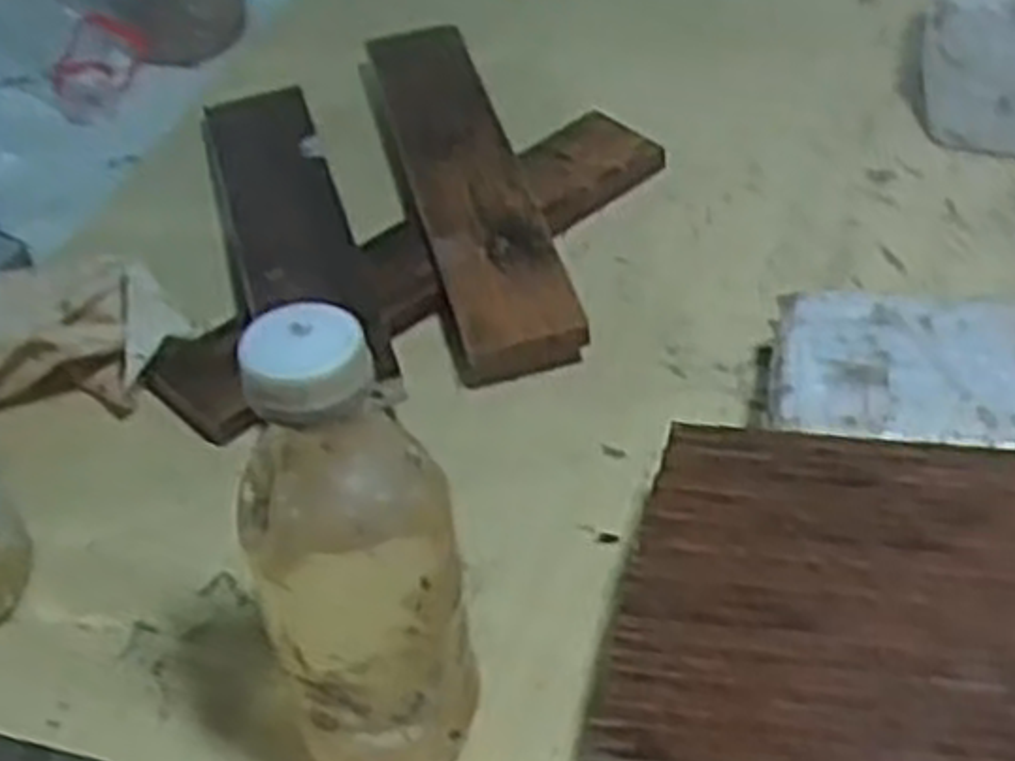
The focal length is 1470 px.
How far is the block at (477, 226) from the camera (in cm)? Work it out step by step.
Opposite edges: (419, 29), (529, 374)
Actual span: about 20.3 cm
Span in pixels = sqrt((529 - 419)^2 + (374 - 29)^2) = 362 px
Distance from the camera = focal length * actual span / span in pixels = 1470 * 20.3 / 362 = 82.4 cm
